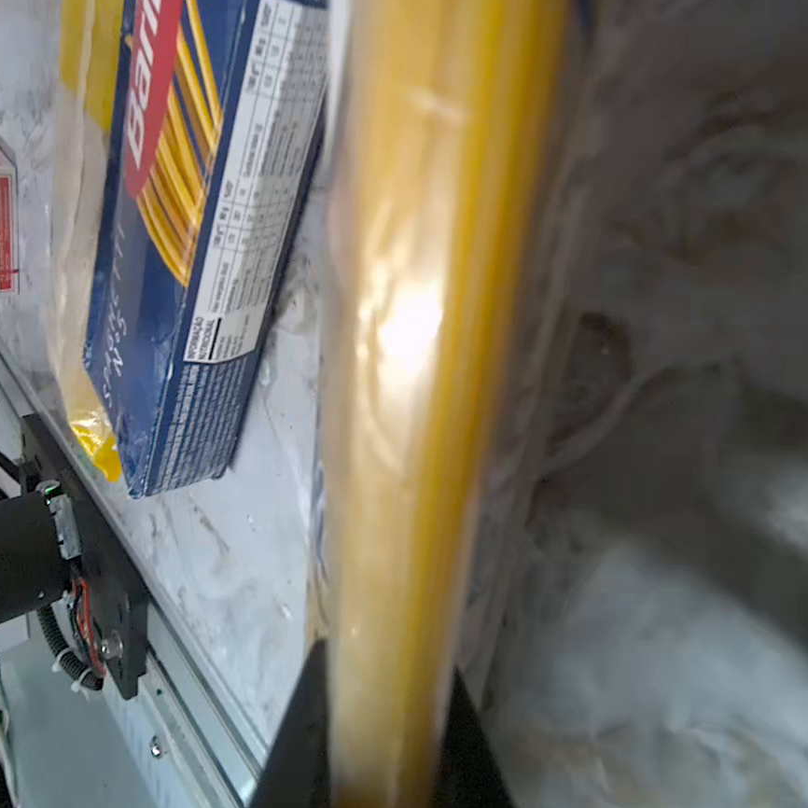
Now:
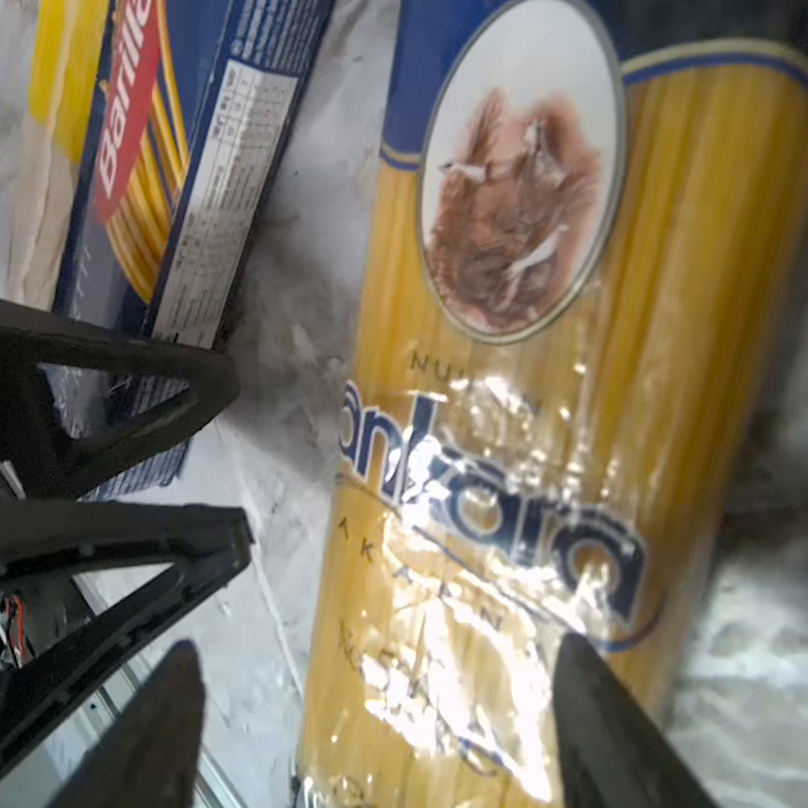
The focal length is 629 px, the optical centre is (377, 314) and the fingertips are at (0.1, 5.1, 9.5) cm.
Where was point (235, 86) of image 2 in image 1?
[271, 25]
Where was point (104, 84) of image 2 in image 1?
[129, 37]
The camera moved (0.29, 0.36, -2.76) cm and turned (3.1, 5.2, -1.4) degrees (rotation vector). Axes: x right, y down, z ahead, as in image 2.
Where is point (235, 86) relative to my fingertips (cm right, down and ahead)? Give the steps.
In image 1: (271, 25)
Lens distortion: small
With the camera's turn undone = (271, 25) rotated by (-3.1, -5.2, 1.4) degrees = (221, 57)
Shift in y = 57 - 86 = -29 px
Pixels from centre = 57 - 314 = -257 px
Depth = (focal length * move down - pixels from centre * move ahead) / shift = (629 * 0.36 - (-257) * (-2.76)) / (-29) = (226.44 - 709.32) / (-29) = -482.88 / (-29) = 16.7 cm
Right of the camera ~ -3.8 cm
Down from the camera ~ -5.6 cm
Offset = (right, down, depth) - fingertips = (-3.8, -5.6, 16.7) - (0.1, 5.1, 9.5) = (-3.9, -10.7, 7.2) cm
Would the fingertips close on that exact spot? no
